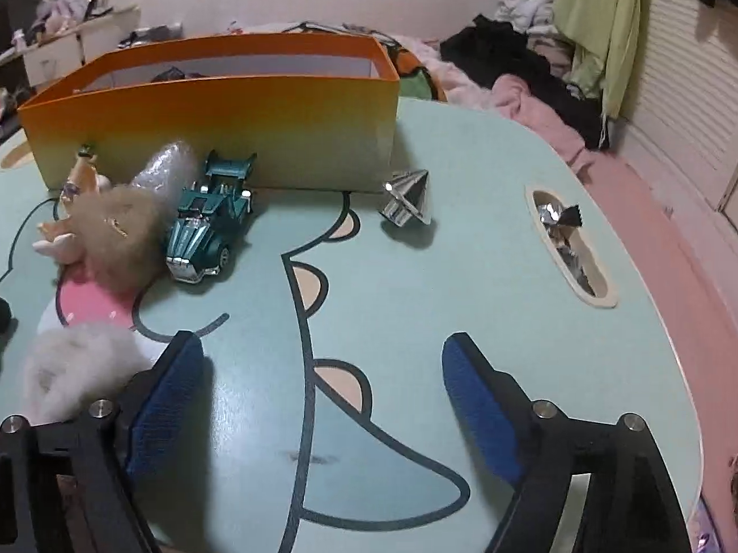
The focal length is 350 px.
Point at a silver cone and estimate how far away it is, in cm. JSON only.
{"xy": [406, 198], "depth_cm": 16.5}
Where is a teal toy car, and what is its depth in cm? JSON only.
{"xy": [210, 219], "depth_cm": 14.5}
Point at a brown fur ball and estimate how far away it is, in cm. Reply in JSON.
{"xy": [119, 226], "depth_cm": 12.6}
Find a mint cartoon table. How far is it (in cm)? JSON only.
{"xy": [436, 277], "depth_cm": 15.2}
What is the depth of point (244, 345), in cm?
12.5
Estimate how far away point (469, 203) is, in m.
0.194
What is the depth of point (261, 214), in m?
0.180
